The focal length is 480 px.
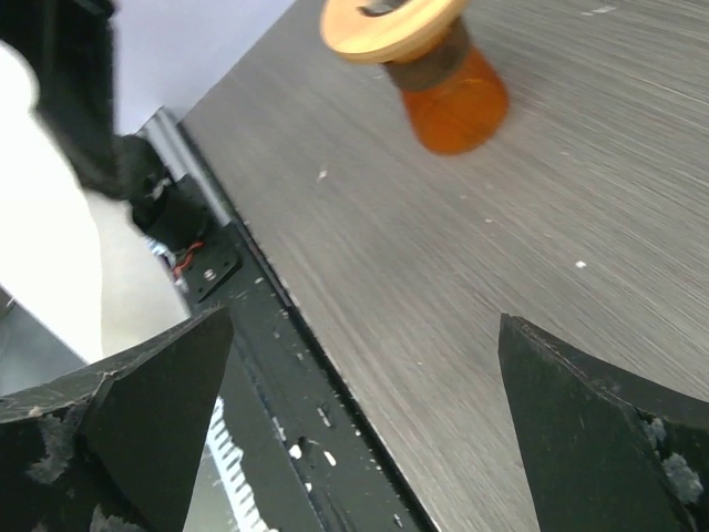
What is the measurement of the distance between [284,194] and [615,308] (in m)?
0.351

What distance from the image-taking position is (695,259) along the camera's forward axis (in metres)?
0.289

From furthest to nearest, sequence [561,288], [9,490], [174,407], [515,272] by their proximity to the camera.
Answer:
[515,272]
[561,288]
[174,407]
[9,490]

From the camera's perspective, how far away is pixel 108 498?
0.275 ft

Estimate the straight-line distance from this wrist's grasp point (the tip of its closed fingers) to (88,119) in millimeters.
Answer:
125

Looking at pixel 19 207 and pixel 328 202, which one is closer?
pixel 19 207

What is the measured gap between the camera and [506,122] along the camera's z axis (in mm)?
408

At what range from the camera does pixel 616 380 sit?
0.290 feet

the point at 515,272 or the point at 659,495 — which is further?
the point at 515,272

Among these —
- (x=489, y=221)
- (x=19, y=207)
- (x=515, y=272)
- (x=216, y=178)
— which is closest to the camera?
(x=19, y=207)

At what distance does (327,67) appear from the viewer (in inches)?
23.00

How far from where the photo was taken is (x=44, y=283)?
14.4cm

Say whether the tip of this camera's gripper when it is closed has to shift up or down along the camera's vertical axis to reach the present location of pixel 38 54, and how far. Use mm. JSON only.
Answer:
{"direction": "up", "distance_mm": 90}

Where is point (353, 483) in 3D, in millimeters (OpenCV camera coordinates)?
(0, 160, 350)

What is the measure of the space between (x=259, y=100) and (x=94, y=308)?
542 mm

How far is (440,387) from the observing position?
1.132 feet

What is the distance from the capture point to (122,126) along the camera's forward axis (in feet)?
2.514

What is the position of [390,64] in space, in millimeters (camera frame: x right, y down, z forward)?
(26, -147, 348)

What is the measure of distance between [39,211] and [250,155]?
1.541 feet

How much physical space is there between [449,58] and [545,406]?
30.3 cm

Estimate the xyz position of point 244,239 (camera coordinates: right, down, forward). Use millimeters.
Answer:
(-120, -28, 529)

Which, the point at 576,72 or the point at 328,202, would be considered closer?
the point at 576,72

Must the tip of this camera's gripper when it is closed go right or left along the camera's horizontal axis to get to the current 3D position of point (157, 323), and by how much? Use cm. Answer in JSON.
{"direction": "left", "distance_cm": 6.8}

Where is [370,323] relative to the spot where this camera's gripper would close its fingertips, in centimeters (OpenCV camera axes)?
(1.1, 3.0, 25.1)

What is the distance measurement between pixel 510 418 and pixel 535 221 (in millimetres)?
146

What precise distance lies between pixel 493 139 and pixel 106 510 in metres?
0.394

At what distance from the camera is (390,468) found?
0.347 meters
